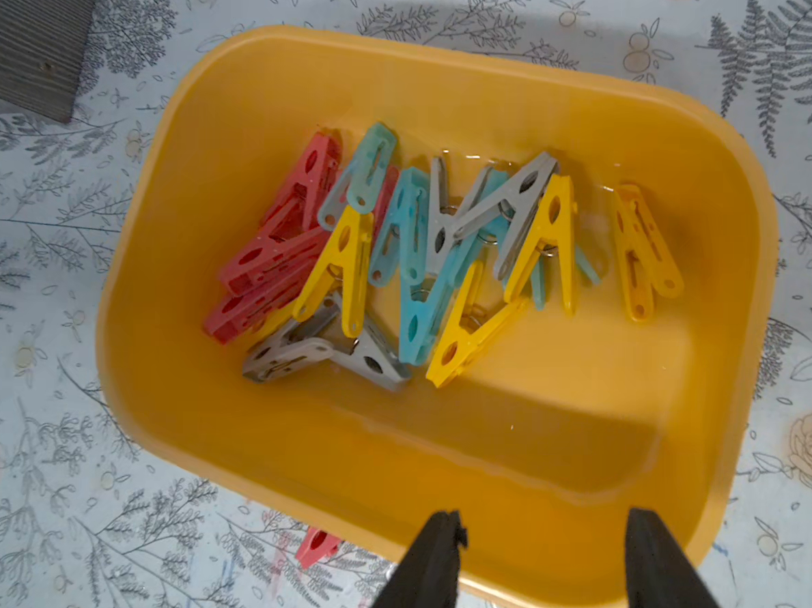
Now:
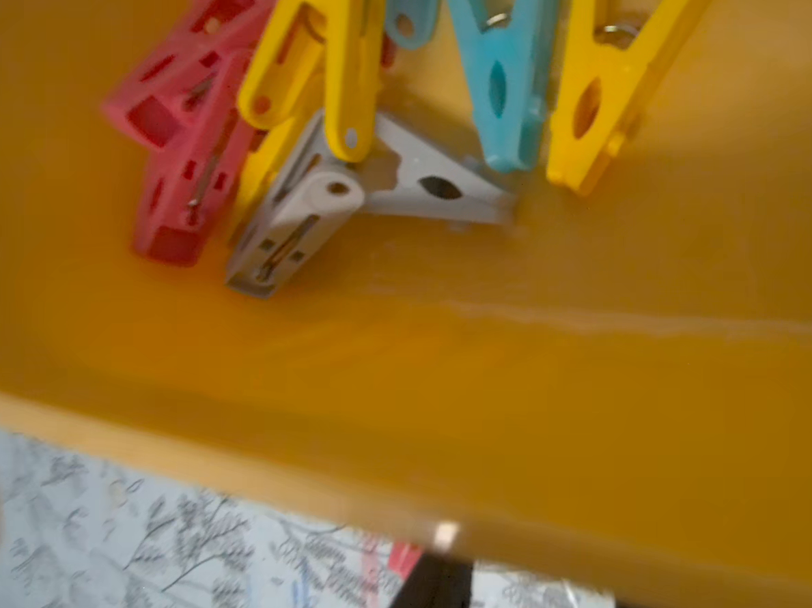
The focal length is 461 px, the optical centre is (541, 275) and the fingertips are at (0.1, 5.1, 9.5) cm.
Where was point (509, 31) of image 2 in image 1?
[424, 304]
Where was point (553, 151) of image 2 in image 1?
[431, 366]
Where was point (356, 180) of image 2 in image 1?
[331, 346]
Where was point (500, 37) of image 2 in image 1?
[420, 305]
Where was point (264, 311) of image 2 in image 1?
[259, 392]
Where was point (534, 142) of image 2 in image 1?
[423, 354]
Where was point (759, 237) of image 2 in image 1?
[512, 433]
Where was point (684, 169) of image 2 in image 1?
[488, 390]
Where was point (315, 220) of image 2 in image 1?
[304, 358]
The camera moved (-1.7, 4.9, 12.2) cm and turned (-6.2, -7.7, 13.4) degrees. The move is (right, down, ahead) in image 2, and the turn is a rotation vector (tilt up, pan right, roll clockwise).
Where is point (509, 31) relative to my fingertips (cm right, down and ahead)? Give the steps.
In image 1: (424, 304)
Lens distortion: small, but non-square pixels can throw off triangulation
Depth by eye ≈ 10.2 cm
Right of the camera ≈ -0.7 cm
Down from the camera ≈ -5.0 cm
From the fingertips = (right, down, depth) - fingertips = (-0.7, -5.0, 10.2) - (0.1, 5.1, 9.5) = (-0.8, -10.1, 0.7) cm
Between the fingers? no
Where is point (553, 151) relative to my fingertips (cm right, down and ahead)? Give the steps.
In image 1: (431, 366)
Lens distortion: small, but non-square pixels can throw off triangulation
Depth by eye ≈ 9.9 cm
Right of the camera ≈ 0.3 cm
Down from the camera ≈ -2.5 cm
From the fingertips = (right, down, depth) - fingertips = (0.3, -2.5, 9.9) - (0.1, 5.1, 9.5) = (0.2, -7.6, 0.4) cm
Between the fingers? no
